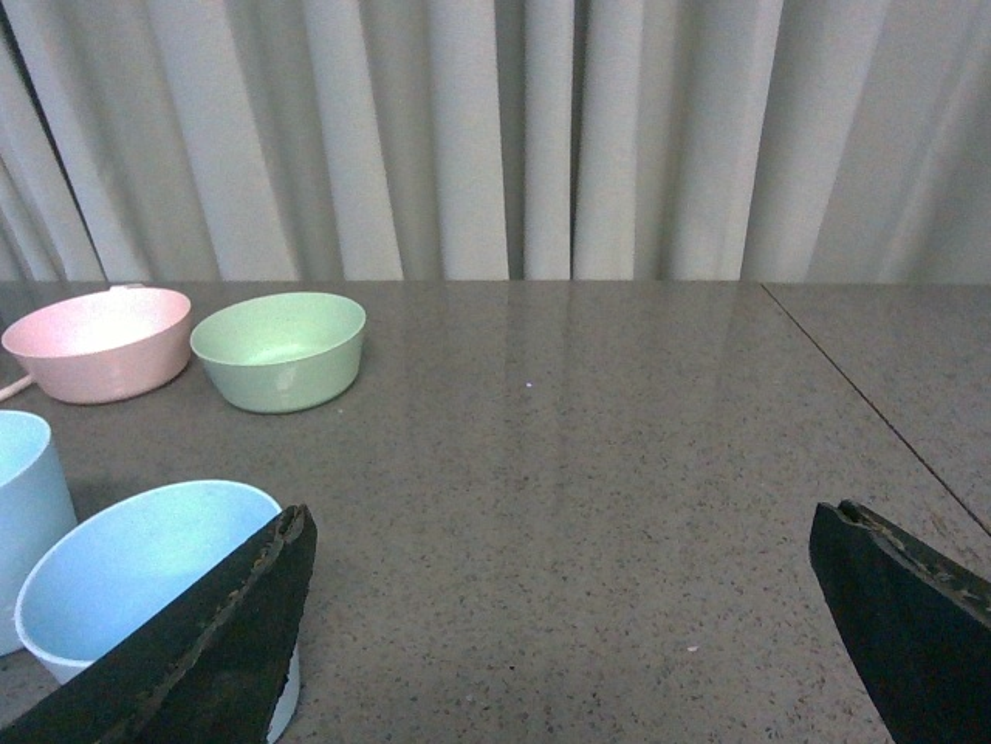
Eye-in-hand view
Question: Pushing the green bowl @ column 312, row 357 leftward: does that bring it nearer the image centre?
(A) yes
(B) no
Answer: (B)

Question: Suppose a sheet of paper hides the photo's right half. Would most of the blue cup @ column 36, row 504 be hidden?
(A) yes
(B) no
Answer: (B)

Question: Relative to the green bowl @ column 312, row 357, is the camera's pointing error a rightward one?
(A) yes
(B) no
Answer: (A)

